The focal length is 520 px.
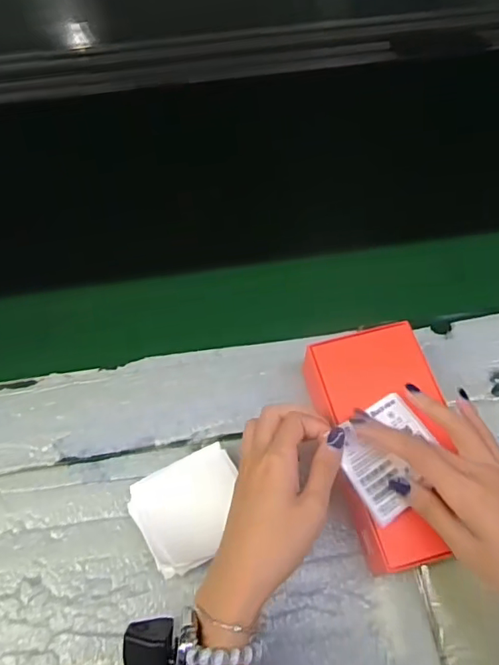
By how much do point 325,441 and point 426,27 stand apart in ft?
2.104

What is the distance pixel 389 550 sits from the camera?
365 millimetres

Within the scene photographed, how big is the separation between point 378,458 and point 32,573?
0.280 m

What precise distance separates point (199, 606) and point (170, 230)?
62.9cm

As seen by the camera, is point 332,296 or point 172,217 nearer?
point 172,217

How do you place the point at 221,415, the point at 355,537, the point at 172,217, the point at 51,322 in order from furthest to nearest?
1. the point at 172,217
2. the point at 51,322
3. the point at 221,415
4. the point at 355,537

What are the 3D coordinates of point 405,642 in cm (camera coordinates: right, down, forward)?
(11.6, 23.1, 39.0)

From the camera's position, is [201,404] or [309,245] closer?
[201,404]

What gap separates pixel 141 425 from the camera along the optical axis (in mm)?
461

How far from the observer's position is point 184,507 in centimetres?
40.3

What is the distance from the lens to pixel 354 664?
0.383 meters

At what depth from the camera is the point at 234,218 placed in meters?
0.886

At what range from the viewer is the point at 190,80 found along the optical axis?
0.782m

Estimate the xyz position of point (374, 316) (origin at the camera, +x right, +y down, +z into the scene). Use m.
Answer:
(0.224, -0.029, 0.937)

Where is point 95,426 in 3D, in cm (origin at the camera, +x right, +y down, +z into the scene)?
(-13.5, 8.3, 46.1)

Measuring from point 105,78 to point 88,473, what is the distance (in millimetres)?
569

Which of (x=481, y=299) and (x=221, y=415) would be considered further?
(x=481, y=299)

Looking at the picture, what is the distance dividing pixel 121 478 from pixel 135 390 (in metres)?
0.078

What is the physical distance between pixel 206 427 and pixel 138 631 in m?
0.171

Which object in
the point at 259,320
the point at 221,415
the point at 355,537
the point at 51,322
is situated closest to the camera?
the point at 355,537

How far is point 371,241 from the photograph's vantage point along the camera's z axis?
0.911 m

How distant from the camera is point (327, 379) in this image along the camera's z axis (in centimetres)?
42.4

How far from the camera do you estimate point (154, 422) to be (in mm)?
462
